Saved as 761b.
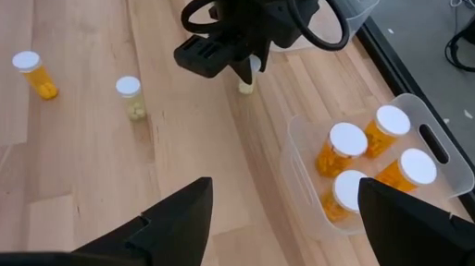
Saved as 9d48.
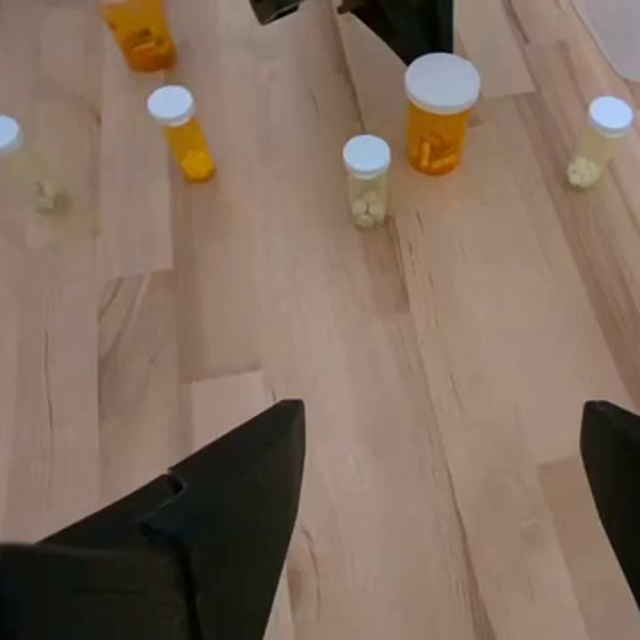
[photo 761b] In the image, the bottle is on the left.
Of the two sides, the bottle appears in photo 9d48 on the left.
